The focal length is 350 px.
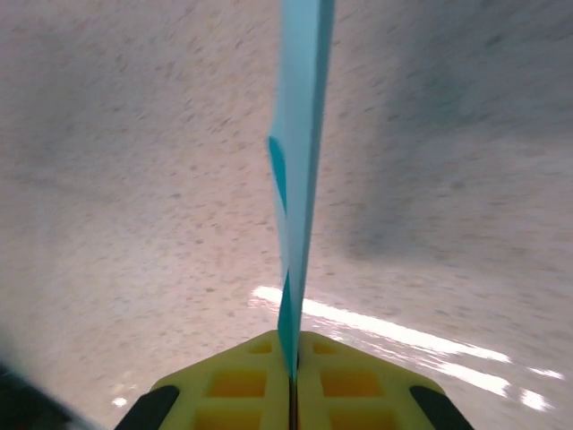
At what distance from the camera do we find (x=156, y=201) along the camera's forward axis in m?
0.27

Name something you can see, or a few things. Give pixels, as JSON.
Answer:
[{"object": "paper", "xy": [300, 134]}]

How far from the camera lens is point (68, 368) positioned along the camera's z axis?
1.214ft

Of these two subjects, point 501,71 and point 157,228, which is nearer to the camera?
point 501,71

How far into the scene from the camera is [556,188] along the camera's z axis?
0.16 meters

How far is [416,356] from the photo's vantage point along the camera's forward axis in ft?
0.65

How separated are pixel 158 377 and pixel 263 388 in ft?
0.92

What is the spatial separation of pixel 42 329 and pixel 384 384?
1.442ft

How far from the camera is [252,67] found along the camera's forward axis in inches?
8.57

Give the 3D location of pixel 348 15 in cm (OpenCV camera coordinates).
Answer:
(3.3, -10.9, 18.7)

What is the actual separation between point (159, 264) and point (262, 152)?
13.1 centimetres

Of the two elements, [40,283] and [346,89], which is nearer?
[346,89]

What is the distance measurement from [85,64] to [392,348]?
0.32 metres

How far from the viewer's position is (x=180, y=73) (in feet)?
0.80

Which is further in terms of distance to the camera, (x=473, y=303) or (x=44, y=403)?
(x=44, y=403)

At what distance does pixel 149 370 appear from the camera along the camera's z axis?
308 millimetres

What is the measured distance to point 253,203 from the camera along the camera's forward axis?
0.23 metres

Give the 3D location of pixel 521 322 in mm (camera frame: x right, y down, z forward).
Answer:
(115, 51, 171)
